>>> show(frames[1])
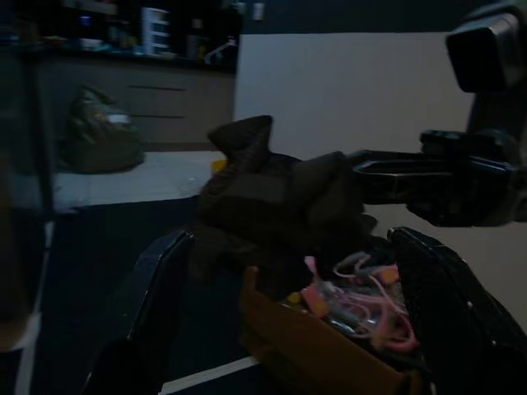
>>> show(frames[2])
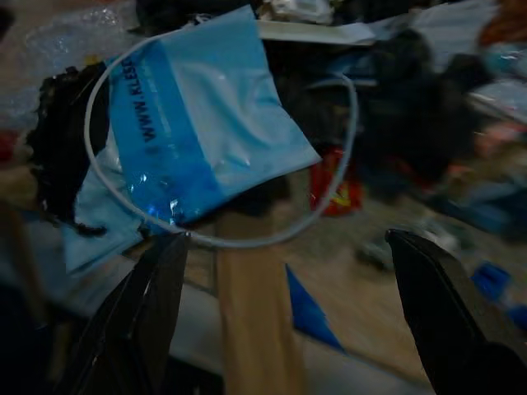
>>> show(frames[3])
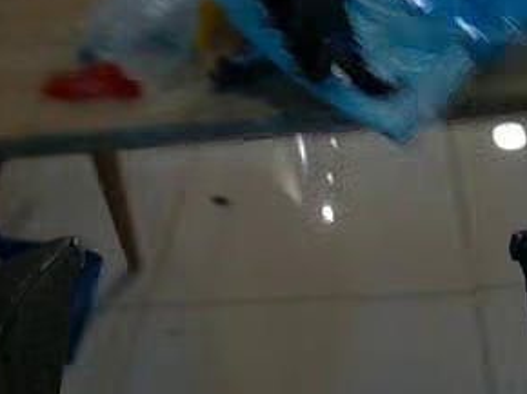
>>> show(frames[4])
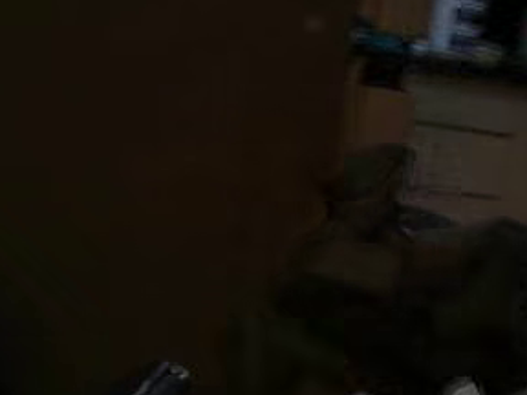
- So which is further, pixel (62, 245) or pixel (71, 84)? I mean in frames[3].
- pixel (71, 84)
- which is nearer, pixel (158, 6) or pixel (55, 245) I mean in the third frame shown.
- pixel (55, 245)
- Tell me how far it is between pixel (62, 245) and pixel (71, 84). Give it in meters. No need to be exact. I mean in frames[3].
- 0.34 m
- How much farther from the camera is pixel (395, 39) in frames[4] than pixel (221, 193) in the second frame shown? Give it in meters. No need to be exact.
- 0.42 m
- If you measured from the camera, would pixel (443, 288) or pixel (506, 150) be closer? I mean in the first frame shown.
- pixel (443, 288)
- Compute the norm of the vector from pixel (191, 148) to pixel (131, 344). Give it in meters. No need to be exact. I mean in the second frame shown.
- 0.19 m
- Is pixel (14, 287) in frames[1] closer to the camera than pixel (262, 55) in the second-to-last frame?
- nope
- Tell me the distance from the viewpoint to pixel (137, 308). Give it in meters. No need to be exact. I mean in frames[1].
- 0.07 m
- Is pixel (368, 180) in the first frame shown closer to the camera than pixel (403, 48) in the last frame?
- yep
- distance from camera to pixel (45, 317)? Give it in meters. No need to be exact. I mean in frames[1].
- 0.97 m
